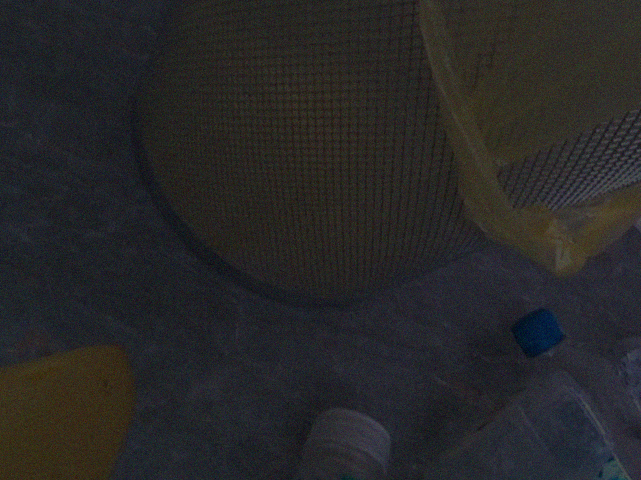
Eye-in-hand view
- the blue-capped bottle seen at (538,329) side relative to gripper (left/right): right
